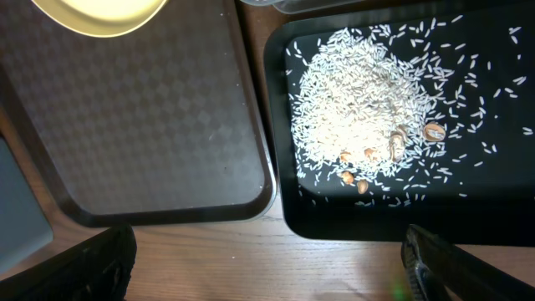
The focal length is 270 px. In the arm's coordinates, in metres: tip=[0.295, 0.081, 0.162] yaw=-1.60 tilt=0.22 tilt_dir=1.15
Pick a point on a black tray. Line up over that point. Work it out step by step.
Black tray: pixel (487, 218)
Going straight down, the gripper lands at: (302, 125)
Error right in the image ≈ 0.169 m
Error up in the image ≈ -0.074 m
Image right, in the arm's axes = (cos(yaw), sin(yaw)) = (cos(-1.60), sin(-1.60)) = (-0.029, -1.000)
Image up, in the arm's axes = (-sin(yaw), cos(yaw)) = (1.000, -0.029)
Move = error right × image right + error up × image up = 0.169 × (-0.029, -1.000) + (-0.074) × (1.000, -0.029) = (-0.079, -0.167) m
Goal = tip + move = (0.295, 0.081) + (-0.079, -0.167) = (0.216, -0.086) m
Length of the move = √((-0.079)² + (-0.167)²) = 0.185 m
Already lined up (within 0.02 m)? 0.185 ≥ 0.02, so no
